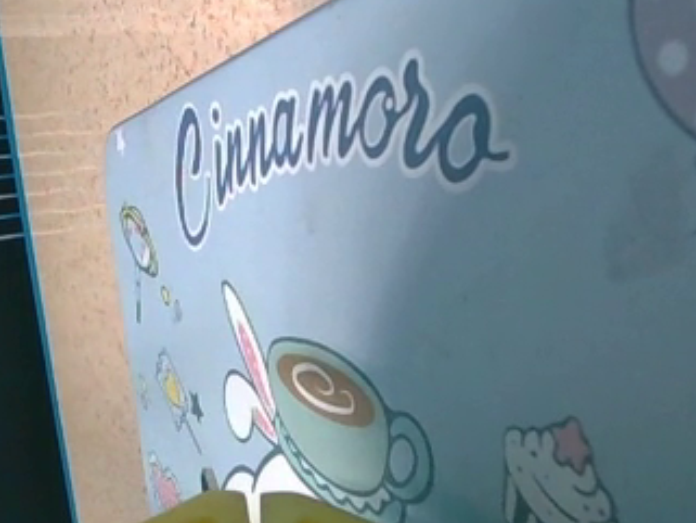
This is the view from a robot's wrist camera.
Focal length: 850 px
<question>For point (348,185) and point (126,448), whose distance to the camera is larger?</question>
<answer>Point (126,448)</answer>
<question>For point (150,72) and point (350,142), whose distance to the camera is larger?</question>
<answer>Point (150,72)</answer>
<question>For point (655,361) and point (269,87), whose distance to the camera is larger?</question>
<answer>Point (269,87)</answer>
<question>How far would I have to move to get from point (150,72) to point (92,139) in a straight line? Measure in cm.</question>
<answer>Around 11.5cm</answer>
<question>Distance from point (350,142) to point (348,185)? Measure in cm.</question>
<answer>Around 0.5cm</answer>
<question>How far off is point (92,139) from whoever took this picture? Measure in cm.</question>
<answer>Around 46.8cm</answer>
